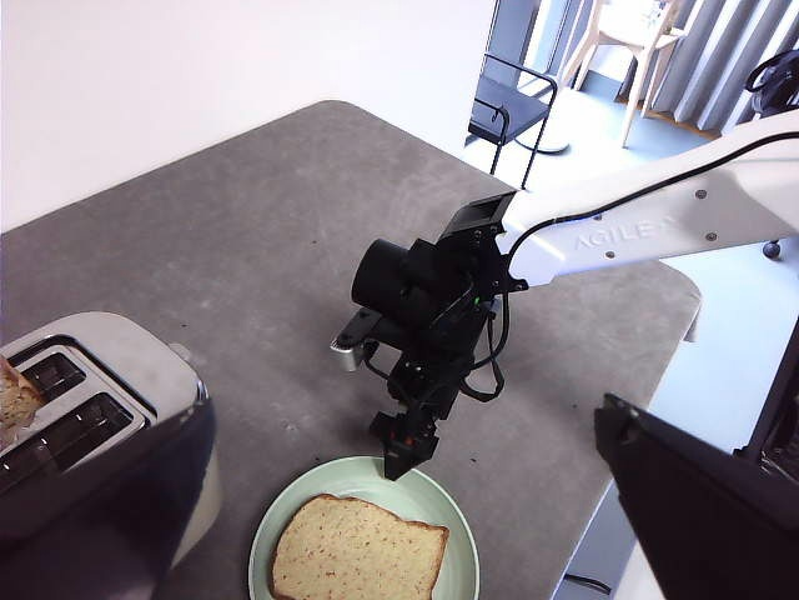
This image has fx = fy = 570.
In the end effector frame, the vertical misalignment between the approach axis and the bread located at (356, 550) is 321 millimetres down.
Only counting the approach direction, the toaster located at (88, 388) is forward of the fingertip plane by 255 millimetres.
Looking down the gripper's axis, the fingertips are behind the bread located at (356, 550) by 298 millimetres.
